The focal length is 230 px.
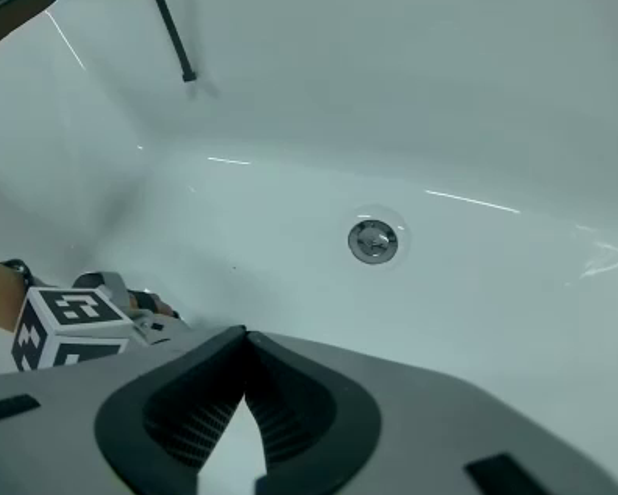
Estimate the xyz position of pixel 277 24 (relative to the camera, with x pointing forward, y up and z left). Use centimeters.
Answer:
(19.0, 23.9, 2.3)

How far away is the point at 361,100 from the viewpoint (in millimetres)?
252

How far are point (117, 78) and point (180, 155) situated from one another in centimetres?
20.4

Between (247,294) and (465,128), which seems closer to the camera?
(465,128)

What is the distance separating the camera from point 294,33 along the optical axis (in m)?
0.20

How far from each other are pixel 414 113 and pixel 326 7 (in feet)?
0.49

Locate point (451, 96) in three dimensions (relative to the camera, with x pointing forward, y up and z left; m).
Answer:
(0.219, 0.158, -0.165)

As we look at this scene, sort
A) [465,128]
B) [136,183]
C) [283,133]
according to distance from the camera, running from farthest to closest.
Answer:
[136,183]
[283,133]
[465,128]

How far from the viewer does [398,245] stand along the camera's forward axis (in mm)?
331

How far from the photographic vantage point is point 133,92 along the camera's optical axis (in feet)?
1.03

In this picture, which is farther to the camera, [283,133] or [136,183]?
[136,183]

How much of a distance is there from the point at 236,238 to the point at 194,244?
80mm

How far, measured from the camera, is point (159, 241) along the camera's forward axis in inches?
15.04

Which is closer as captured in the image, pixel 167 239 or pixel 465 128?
pixel 465 128

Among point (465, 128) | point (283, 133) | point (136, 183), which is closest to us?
point (465, 128)

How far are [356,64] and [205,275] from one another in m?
0.36

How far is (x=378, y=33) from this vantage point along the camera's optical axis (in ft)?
0.60

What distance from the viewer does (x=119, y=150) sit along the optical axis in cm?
38.1

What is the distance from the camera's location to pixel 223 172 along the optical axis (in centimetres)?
40.5

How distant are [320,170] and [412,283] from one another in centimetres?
21.1

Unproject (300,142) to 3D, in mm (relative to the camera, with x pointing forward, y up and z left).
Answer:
(334, 155, 9)

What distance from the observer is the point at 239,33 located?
204mm

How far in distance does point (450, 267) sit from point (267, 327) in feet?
0.85
